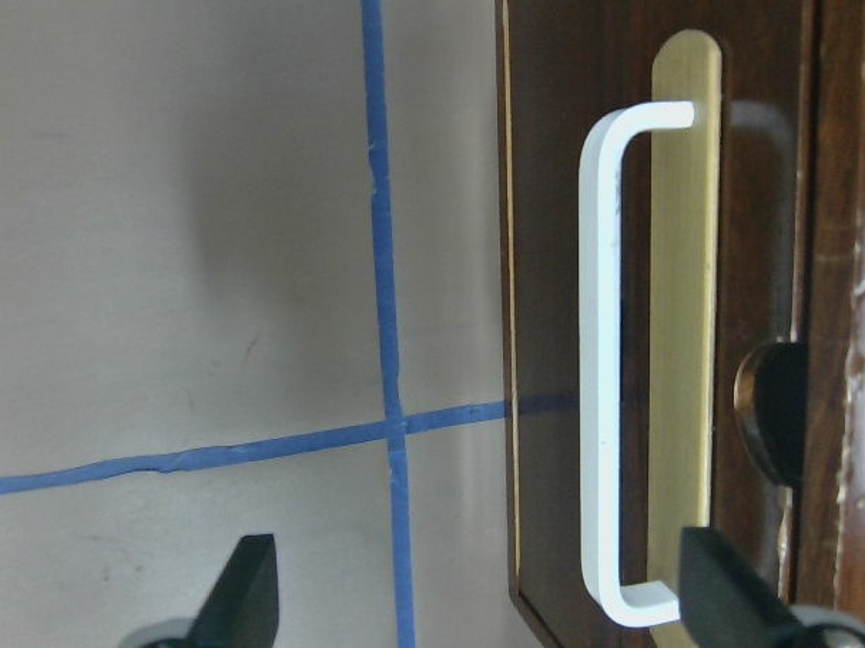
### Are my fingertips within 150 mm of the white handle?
yes

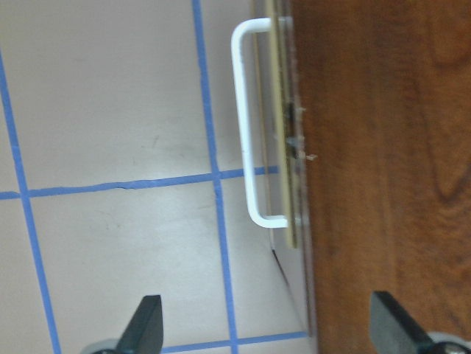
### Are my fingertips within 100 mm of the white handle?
no

